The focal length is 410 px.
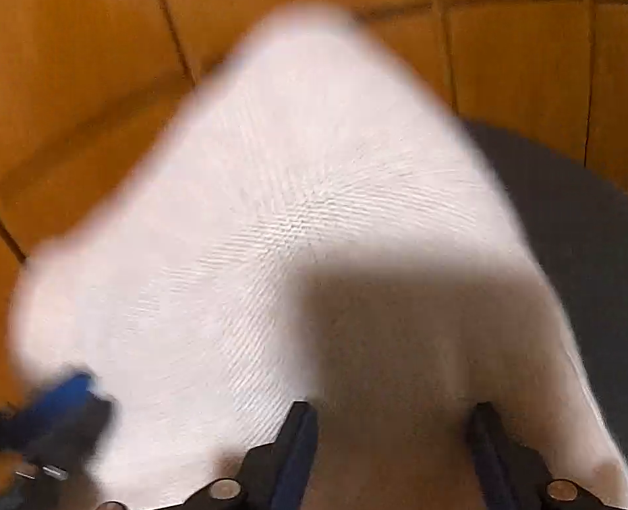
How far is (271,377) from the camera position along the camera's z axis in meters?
0.128

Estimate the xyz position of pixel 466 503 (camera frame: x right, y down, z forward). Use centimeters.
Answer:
(4.3, 7.3, 9.8)

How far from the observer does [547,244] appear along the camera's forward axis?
28.3 cm

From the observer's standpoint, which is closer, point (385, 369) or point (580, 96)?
point (385, 369)

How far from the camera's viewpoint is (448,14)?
547 mm

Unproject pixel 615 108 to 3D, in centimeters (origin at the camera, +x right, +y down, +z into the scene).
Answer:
(70.9, -39.5, 75.0)

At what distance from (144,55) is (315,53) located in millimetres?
410

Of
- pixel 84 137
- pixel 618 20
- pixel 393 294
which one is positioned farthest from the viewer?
pixel 618 20

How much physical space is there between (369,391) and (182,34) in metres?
0.526

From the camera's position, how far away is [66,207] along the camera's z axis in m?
0.534

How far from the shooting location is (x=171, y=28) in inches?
17.97

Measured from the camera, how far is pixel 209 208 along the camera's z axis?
0.164 m

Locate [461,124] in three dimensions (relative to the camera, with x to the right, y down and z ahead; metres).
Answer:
(0.183, -0.173, 0.483)

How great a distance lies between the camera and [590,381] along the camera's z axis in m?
0.188

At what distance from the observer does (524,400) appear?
0.099 m

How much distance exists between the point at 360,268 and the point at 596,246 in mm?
243

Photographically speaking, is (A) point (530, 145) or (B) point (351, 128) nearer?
(B) point (351, 128)

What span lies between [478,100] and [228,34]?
441 mm

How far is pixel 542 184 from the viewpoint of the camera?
1.126 ft

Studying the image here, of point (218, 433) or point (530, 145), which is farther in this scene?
point (530, 145)

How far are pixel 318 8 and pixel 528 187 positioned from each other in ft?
1.250

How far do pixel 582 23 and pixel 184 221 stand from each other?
0.871 m

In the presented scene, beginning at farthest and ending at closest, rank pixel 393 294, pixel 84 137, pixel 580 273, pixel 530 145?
1. pixel 84 137
2. pixel 530 145
3. pixel 580 273
4. pixel 393 294
